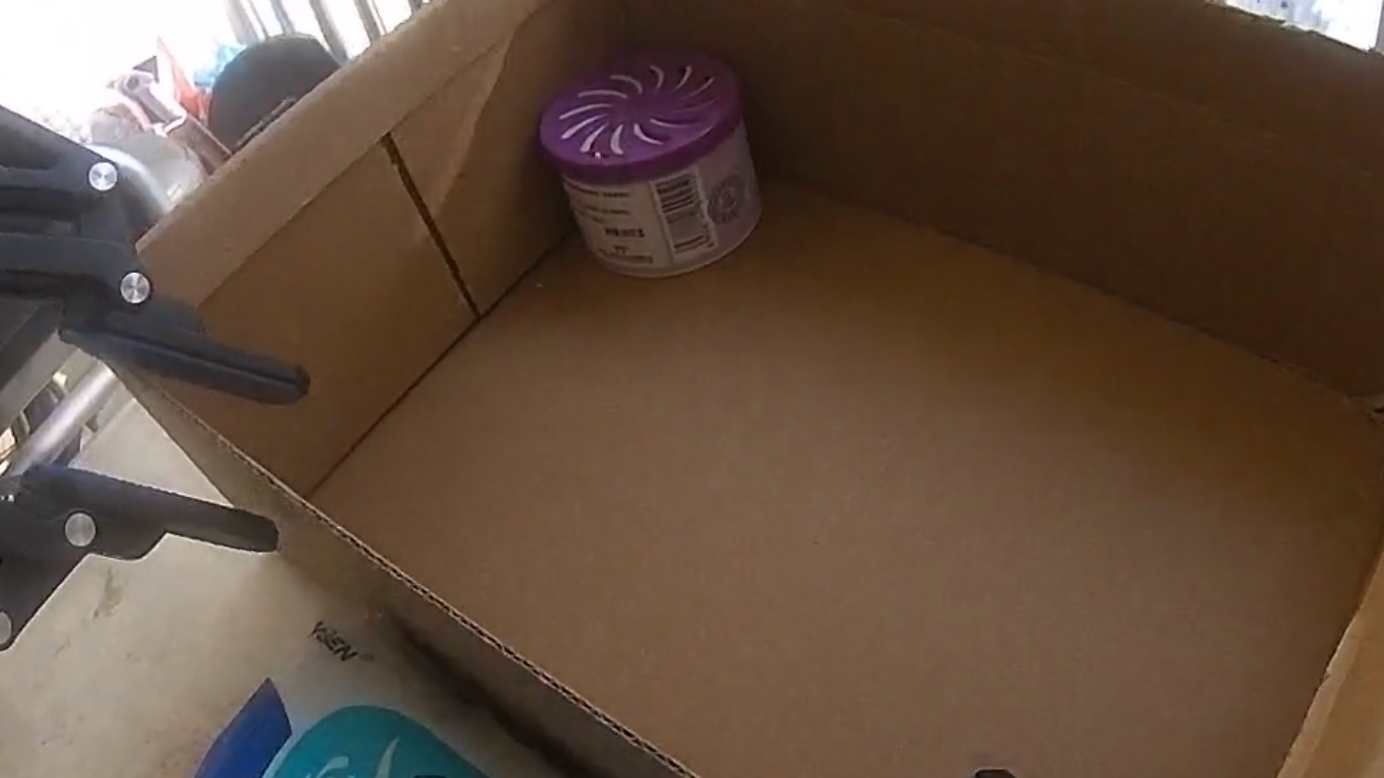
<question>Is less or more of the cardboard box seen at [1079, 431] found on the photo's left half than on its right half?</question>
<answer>Less</answer>
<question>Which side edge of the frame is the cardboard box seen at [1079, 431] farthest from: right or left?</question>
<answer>Left</answer>
